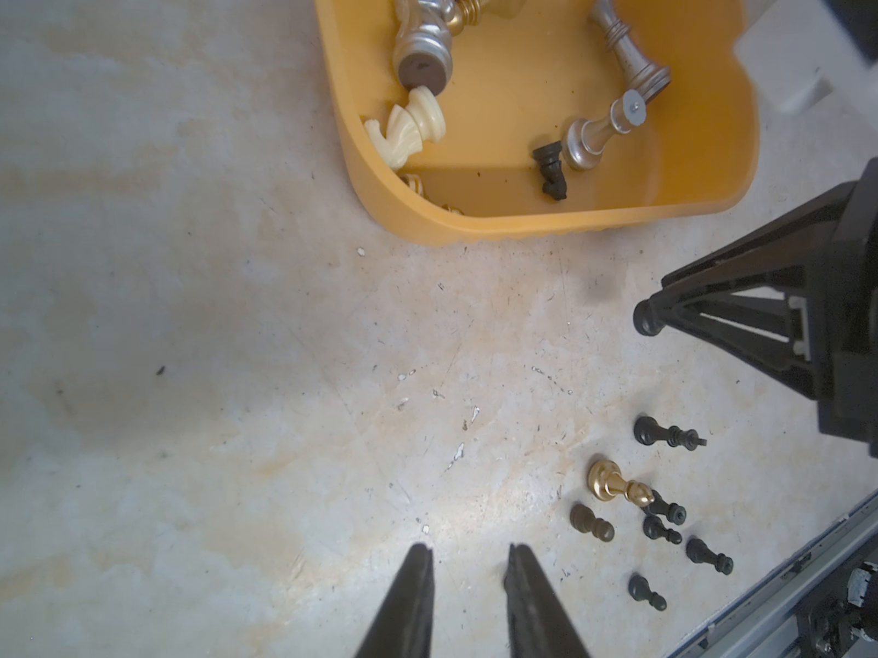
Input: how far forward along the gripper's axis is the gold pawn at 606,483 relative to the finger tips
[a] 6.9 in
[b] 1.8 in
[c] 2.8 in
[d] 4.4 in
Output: d
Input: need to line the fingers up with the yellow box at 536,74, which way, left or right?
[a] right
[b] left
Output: a
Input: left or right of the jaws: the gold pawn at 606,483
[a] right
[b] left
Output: a
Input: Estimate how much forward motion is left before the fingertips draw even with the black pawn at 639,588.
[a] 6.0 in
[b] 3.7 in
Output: b
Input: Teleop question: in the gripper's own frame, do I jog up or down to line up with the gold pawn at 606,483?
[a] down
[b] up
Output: a
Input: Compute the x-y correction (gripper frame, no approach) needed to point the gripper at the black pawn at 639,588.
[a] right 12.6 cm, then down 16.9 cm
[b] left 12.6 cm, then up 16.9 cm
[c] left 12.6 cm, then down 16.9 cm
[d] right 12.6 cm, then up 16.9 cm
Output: a
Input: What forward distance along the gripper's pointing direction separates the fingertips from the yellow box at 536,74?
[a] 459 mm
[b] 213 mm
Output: b
